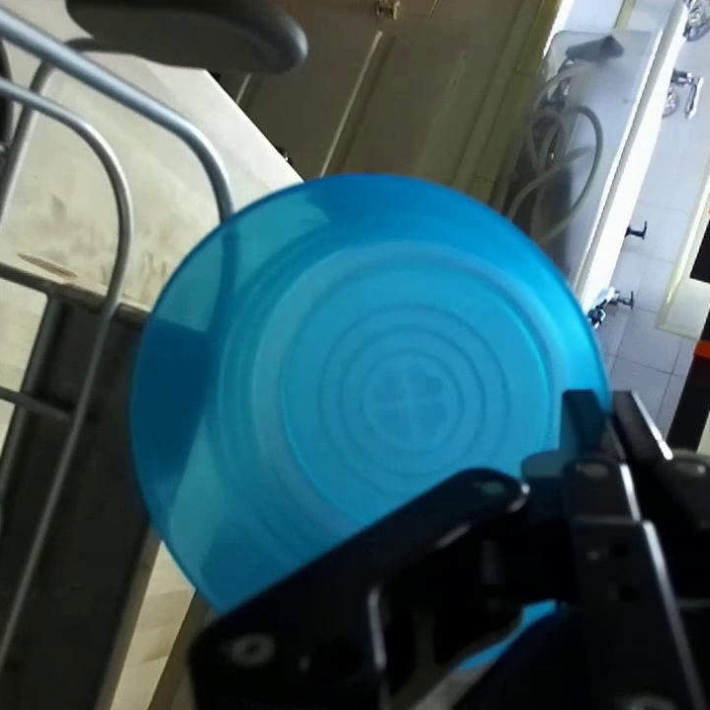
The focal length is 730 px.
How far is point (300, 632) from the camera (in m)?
0.087
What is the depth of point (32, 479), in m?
0.233
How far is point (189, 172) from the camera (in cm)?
35.9
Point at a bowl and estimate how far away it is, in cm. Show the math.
Position in the image: (408, 394)
Opposite edges: (134, 455), (551, 264)
Size in pixels = sqrt((551 - 134)^2 + (455 - 264)^2) = 459 px
Physical size ≈ 11.3 cm
Depth = focal length * physical size / size in pixels = 730 * 11.3 / 459 = 18.0 cm
